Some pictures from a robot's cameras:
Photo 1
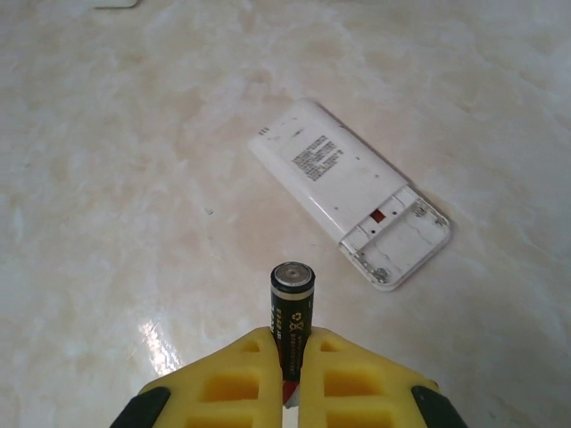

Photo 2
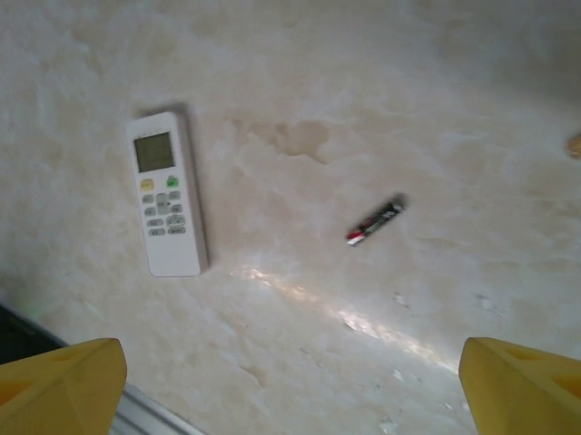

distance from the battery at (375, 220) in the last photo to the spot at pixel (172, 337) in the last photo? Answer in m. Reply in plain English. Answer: I get 0.213 metres.
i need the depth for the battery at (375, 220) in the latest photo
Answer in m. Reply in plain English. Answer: The depth is 0.235 metres.
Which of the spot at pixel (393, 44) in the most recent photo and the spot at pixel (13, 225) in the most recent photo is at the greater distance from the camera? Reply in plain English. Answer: The spot at pixel (13, 225) in the most recent photo is further.
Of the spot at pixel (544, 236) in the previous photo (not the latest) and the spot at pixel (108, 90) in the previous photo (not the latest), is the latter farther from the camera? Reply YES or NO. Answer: YES
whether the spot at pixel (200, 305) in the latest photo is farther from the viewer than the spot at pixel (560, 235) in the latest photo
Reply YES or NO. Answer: YES
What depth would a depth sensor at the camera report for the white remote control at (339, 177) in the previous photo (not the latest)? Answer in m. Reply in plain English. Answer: It's 0.202 metres away.
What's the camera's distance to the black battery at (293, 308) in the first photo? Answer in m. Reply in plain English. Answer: I'd say 0.077 metres.
